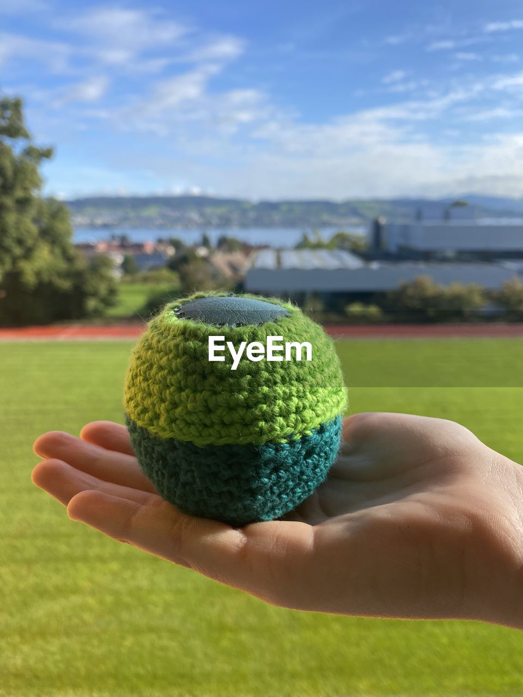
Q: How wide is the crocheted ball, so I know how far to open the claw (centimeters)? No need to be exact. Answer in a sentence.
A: It measures about 8 centimetres.
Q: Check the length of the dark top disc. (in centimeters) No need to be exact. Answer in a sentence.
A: It's 4 centimetres long.
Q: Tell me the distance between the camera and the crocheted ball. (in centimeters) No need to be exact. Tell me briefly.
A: About 20 centimetres from the camera.
